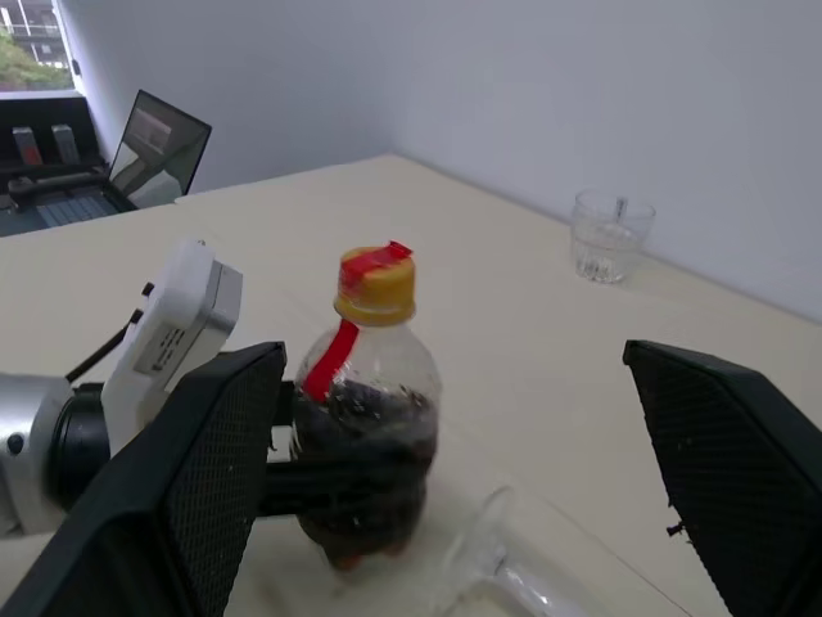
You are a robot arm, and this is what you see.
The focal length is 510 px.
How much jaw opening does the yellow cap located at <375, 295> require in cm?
2.7
